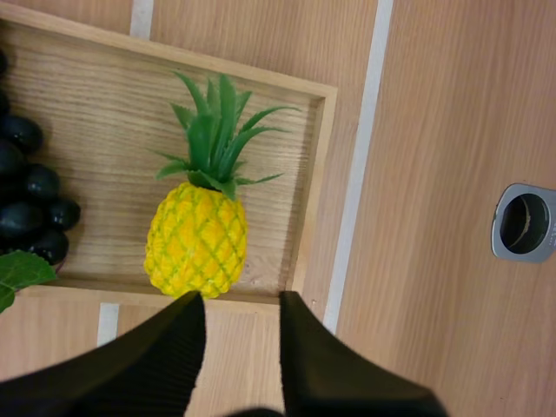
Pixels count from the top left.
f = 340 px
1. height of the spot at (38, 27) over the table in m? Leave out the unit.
0.023
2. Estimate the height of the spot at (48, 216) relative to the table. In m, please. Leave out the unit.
0.035
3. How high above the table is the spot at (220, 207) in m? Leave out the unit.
0.059
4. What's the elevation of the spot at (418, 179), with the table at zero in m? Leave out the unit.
0.000
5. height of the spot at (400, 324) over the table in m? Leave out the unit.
0.000
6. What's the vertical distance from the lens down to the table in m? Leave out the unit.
0.241
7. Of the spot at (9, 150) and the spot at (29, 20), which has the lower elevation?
spot at (29, 20)
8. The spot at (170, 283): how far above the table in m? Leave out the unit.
0.062
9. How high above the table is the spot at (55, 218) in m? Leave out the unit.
0.033
